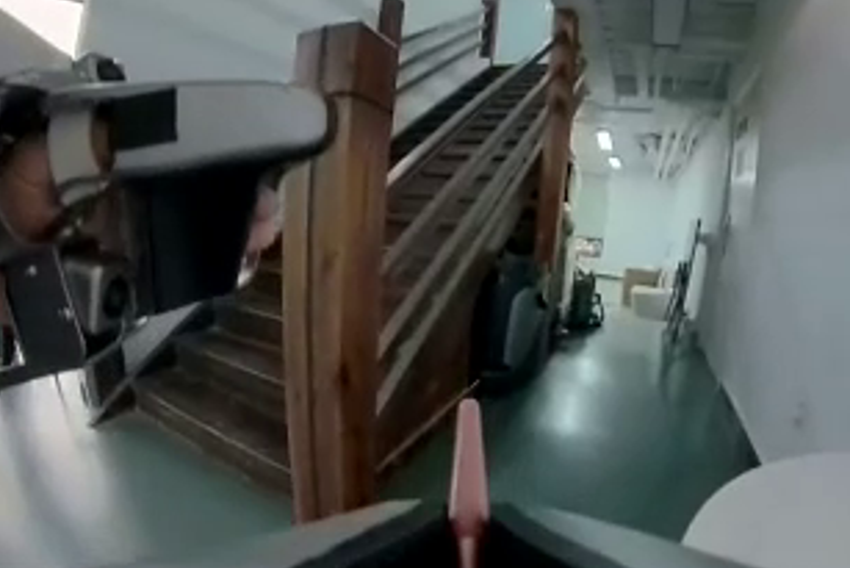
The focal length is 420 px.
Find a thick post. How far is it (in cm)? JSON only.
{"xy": [336, 198], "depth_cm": 79.4}
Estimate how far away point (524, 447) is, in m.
1.836
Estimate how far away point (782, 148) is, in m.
1.842
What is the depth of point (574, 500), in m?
1.485
